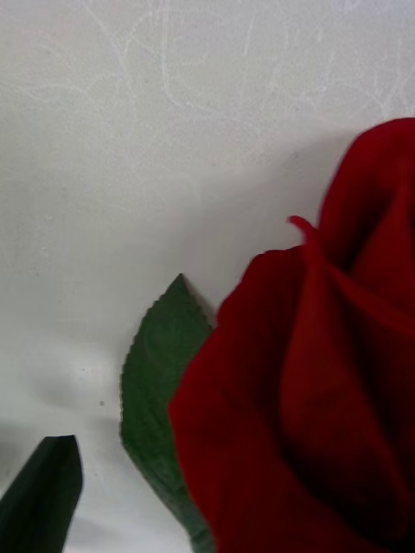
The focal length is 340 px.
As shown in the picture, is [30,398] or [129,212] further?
[30,398]

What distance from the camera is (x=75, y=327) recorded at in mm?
100

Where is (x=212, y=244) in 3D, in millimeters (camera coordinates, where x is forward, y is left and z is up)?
(85, -2, 8)

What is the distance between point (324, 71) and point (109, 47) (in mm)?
45

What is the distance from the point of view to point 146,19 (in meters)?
0.068

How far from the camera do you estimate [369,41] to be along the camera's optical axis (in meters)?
0.065

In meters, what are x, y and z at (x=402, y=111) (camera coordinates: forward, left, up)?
(0.070, -0.041, 0.035)

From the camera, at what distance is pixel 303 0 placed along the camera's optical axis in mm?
64

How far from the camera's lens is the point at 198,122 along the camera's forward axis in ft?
0.244

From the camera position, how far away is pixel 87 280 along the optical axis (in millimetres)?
93

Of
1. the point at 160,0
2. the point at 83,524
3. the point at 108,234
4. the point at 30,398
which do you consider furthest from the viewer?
the point at 83,524

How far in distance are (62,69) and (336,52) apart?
5.7 cm

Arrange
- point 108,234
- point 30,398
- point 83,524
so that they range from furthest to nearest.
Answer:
1. point 83,524
2. point 30,398
3. point 108,234

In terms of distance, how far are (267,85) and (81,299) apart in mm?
71

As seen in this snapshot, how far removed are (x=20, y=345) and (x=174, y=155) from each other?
7.5 cm

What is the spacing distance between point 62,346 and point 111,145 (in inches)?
2.41

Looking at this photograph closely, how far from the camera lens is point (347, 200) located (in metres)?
0.070

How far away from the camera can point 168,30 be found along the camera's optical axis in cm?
6.8

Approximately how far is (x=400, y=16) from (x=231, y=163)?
41 millimetres

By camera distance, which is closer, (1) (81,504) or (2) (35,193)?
(2) (35,193)

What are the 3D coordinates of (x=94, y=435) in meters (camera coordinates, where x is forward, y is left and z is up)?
(0.118, 0.038, -0.055)

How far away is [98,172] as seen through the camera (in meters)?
0.081
